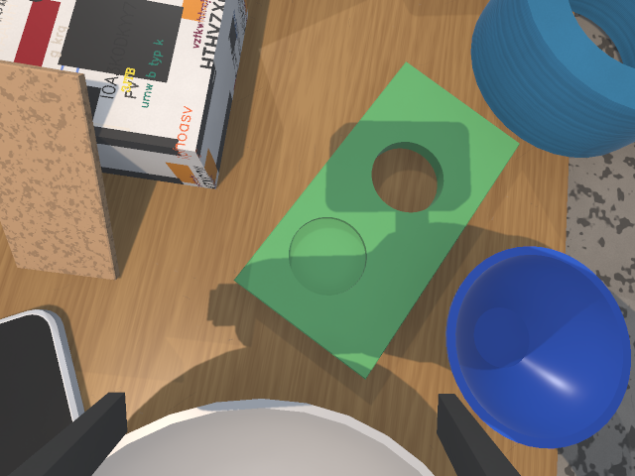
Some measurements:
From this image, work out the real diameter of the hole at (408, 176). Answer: About 3.7 cm
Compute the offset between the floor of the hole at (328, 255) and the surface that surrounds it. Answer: About 0.3 cm
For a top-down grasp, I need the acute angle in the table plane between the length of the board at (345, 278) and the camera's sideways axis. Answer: About 54 deg
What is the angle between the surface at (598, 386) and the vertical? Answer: About 30 deg
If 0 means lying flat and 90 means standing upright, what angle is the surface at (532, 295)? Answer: About 45 deg
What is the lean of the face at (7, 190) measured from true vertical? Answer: About 46 deg
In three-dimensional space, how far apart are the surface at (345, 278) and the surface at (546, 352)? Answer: About 10.3 cm
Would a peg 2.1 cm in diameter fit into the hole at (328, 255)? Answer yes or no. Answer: Yes
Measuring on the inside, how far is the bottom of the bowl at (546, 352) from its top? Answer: About 2.8 cm
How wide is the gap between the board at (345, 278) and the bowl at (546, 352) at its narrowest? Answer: About 1.6 cm
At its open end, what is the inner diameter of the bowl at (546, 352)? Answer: About 7.4 cm
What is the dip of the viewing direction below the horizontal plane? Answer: About 78 deg
